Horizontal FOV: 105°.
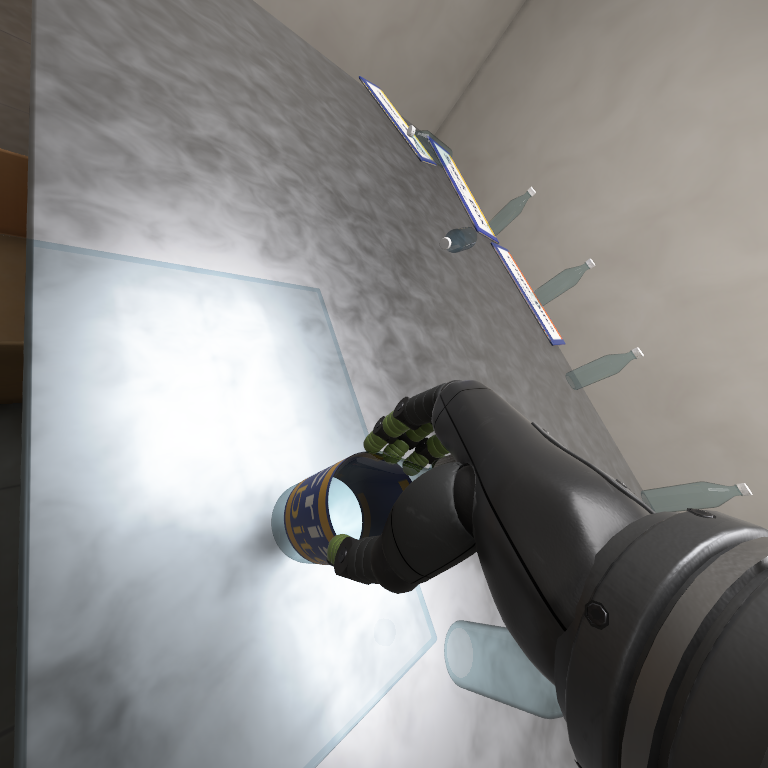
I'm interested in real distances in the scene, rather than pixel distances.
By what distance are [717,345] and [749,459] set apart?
58.9 cm

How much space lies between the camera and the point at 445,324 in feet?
2.24

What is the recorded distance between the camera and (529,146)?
212.0cm

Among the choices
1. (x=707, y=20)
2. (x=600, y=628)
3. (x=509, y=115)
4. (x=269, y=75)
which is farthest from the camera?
(x=509, y=115)

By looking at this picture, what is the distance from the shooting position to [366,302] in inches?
21.36

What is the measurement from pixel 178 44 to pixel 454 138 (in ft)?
8.91

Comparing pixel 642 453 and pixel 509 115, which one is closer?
pixel 642 453

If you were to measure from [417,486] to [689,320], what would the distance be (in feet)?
7.37

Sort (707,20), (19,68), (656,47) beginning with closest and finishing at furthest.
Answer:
(19,68), (707,20), (656,47)

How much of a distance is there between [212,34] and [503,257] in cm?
106.5

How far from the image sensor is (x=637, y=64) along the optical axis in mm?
1670

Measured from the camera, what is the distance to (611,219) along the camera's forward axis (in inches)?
70.90

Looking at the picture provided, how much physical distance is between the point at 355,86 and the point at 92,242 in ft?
4.09

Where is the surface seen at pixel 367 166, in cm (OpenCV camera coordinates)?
(-4.7, -61.4, 82.3)

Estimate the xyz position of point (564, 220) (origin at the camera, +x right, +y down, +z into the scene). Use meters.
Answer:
(1.231, -1.115, 1.987)

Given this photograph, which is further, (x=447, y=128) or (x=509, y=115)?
(x=447, y=128)

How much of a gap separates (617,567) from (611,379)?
2.28 metres

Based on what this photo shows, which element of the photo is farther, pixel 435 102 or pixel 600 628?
pixel 435 102

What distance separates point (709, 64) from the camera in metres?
1.47

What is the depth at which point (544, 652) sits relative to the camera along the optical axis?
6.0cm

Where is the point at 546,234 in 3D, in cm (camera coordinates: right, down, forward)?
(115.7, -106.4, 207.5)

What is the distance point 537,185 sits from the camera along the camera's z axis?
2.10 m

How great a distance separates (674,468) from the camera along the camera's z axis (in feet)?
5.46
